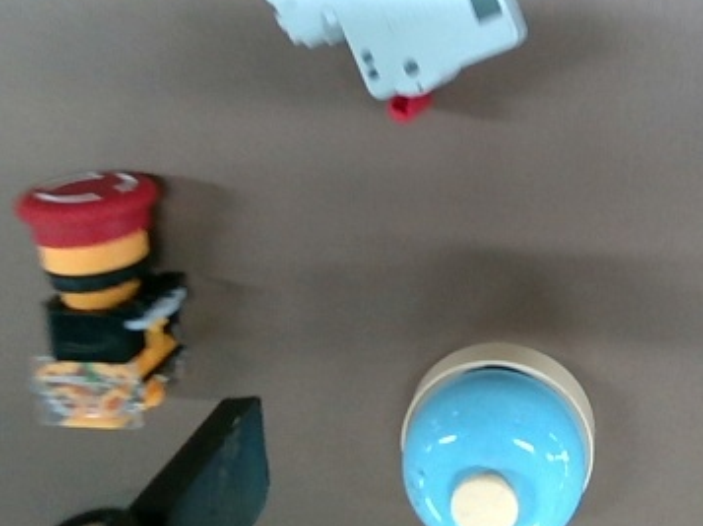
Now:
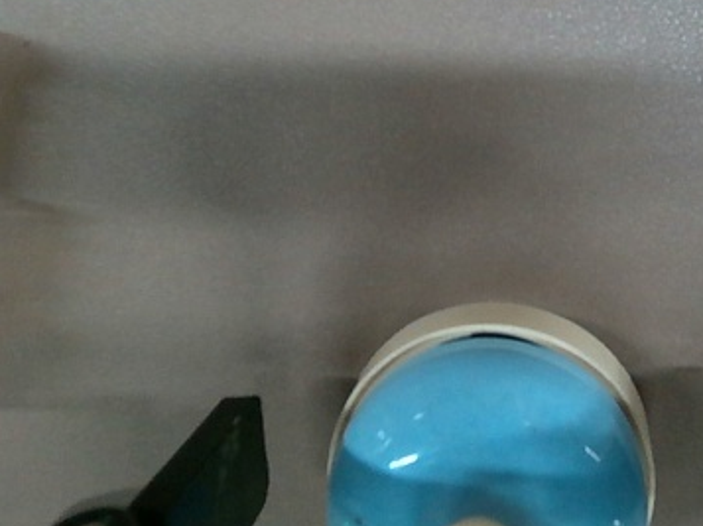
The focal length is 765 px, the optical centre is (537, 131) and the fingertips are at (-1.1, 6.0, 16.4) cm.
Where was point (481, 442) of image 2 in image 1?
[489, 430]
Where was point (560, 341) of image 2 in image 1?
[537, 371]
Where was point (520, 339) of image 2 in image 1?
[513, 370]
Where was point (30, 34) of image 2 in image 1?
[219, 183]
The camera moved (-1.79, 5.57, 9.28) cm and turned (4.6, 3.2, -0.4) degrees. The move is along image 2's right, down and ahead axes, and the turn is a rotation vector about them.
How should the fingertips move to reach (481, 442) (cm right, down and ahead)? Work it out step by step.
Match in image 1: (489, 430)
Lens distortion: small
Without the rotation = (489, 430) rotated by (-4.6, -3.2, 0.4) degrees = (441, 505)
Parallax in y = 505 − 442 = 63 px
Pixels from centre = 505 − 131 = 374 px
Depth = (focal length × move down − pixels from centre × move ahead) ÷ parallax = (765 × 5.57 − 374 × 9.28) ÷ 63 = (4261.05 − 3470.72) ÷ 63 = 790.33 ÷ 63 = 12.5 cm
Right of the camera = (x − centre x) × depth ÷ focal length = (481 − 537) × 12.5 ÷ 765 = -0.9 cm
Down from the camera = (y − centre y) × depth ÷ focal length = (442 − 131) × 12.5 ÷ 765 = 5.1 cm
Offset = (right, down, depth) − fingertips = (-0.9, 5.1, 12.5) − (-1.1, 6.0, 16.4) = (0.2, -0.9, -3.9) cm
Between the fingers? maybe
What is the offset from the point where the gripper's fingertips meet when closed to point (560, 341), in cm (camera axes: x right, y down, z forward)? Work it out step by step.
Match in image 1: (537, 371)
Lens distortion: small
Without the rotation = (537, 371) rotated by (-4.6, -3.2, 0.4) degrees = (492, 441)
Parallax in y = 441 − 341 = 100 px
Pixels from centre = 441 − 131 = 310 px
Depth = (focal length × move down − pixels from centre × move ahead) ÷ parallax = (765 × 5.57 − 310 × 9.28) ÷ 100 = (4261.05 − 2876.8) ÷ 100 = 1384.25 ÷ 100 = 13.8 cm
Right of the camera = (x − centre x) × depth ÷ focal length = (560 − 537) × 13.8 ÷ 765 = 0.4 cm
Down from the camera = (y − centre y) × depth ÷ focal length = (341 − 131) × 13.8 ÷ 765 = 3.8 cm
Offset = (right, down, depth) − fingertips = (0.4, 3.8, 13.8) − (-1.1, 6.0, 16.4) = (1.5, -2.2, -2.6) cm
Between the fingers? no
